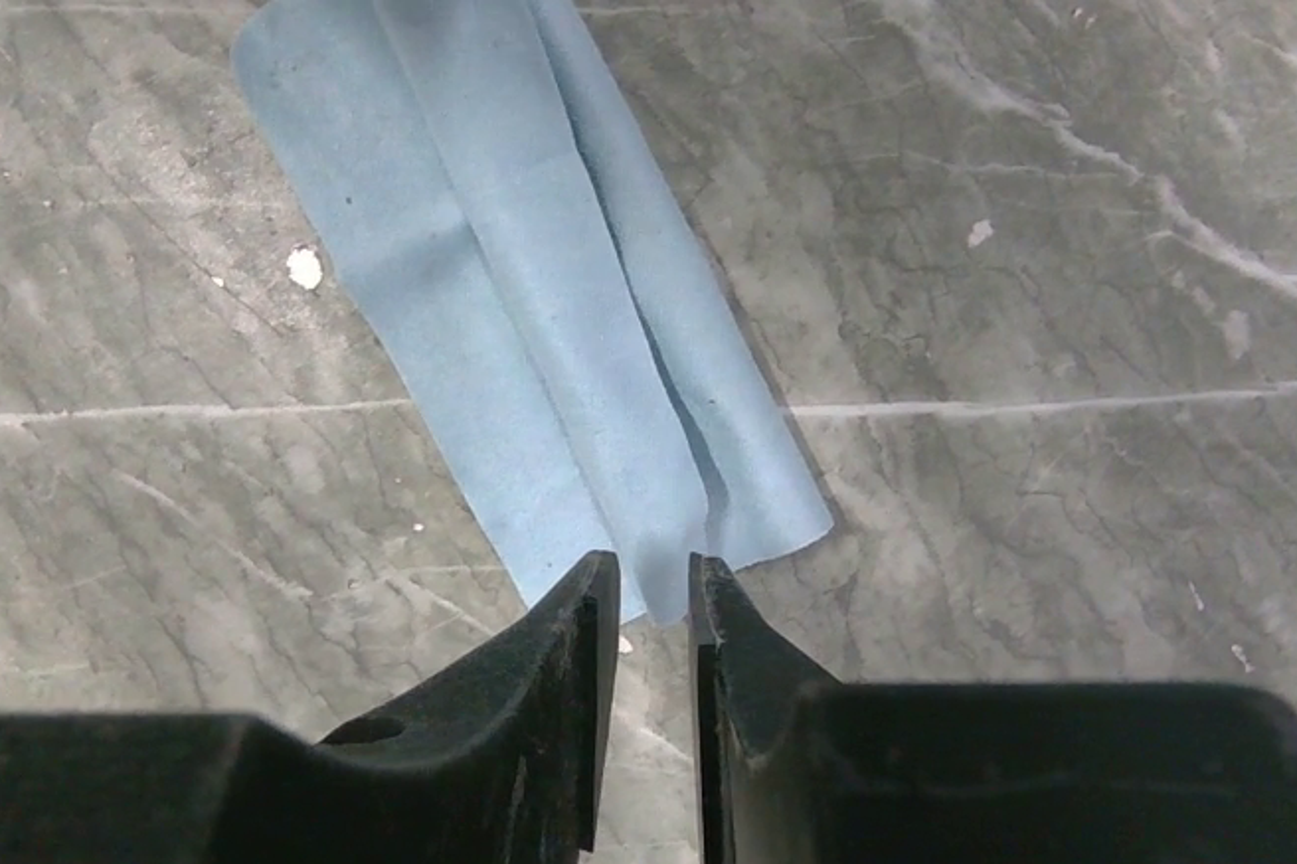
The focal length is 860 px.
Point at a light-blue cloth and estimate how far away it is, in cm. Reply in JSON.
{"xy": [439, 109], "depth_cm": 15.4}
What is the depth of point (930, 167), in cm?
16.3
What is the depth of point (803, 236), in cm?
16.5
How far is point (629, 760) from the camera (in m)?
0.183
